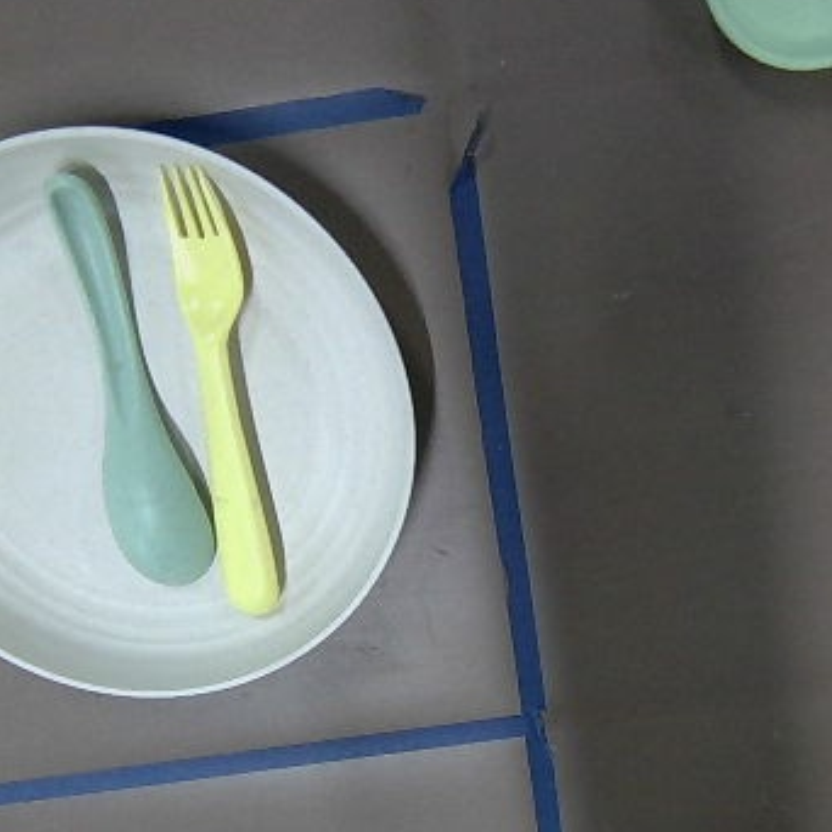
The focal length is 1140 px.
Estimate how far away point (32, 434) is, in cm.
42.3
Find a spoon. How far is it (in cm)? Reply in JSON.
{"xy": [156, 516], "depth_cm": 42.3}
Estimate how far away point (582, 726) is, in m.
0.47
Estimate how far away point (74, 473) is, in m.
0.43
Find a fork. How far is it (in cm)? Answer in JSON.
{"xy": [205, 251], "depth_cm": 38.9}
